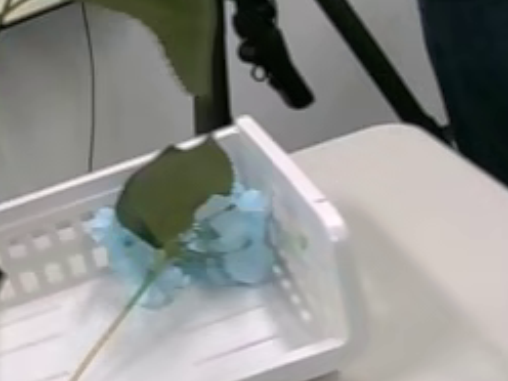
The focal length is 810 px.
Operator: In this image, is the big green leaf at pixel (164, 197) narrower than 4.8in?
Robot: yes
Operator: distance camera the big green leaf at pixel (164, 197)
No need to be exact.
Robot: 68cm
